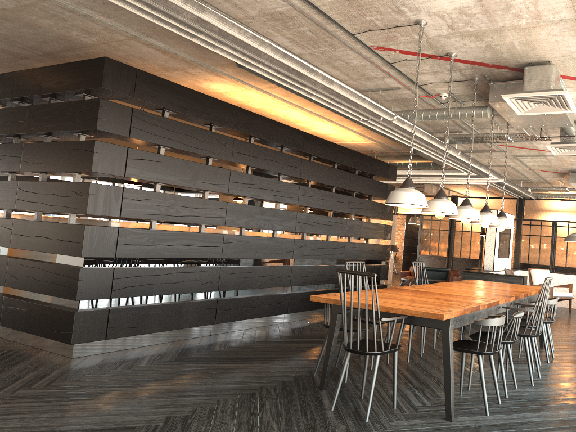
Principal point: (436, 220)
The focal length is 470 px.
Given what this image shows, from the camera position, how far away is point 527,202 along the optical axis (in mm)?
12711

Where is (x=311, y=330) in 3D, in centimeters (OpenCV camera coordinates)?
(-166, 147, 625)

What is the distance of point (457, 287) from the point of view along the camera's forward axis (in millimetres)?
5467

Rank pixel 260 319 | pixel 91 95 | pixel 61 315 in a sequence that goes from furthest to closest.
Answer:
pixel 260 319 → pixel 91 95 → pixel 61 315

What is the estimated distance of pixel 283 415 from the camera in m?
3.25

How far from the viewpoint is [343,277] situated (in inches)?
305

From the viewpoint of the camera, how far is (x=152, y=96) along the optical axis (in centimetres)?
468

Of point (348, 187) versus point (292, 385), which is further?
point (348, 187)

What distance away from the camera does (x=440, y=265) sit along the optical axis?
48.5 ft

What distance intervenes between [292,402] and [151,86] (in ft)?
11.2

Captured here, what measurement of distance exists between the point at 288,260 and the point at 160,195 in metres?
2.15

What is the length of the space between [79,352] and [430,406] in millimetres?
3255

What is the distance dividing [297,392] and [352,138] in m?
5.64

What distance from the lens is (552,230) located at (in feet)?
44.0

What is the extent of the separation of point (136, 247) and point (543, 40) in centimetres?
432

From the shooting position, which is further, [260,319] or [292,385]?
[260,319]

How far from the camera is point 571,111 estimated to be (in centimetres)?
476

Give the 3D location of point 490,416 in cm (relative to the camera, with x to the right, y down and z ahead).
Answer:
(41, 148, 353)

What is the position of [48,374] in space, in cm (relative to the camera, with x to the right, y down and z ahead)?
(-307, 122, 371)

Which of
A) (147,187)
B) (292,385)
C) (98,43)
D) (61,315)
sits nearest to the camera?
(292,385)

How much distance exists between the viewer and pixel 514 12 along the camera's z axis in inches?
143

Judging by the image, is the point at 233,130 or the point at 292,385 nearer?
the point at 292,385

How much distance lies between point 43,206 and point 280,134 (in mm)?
2668
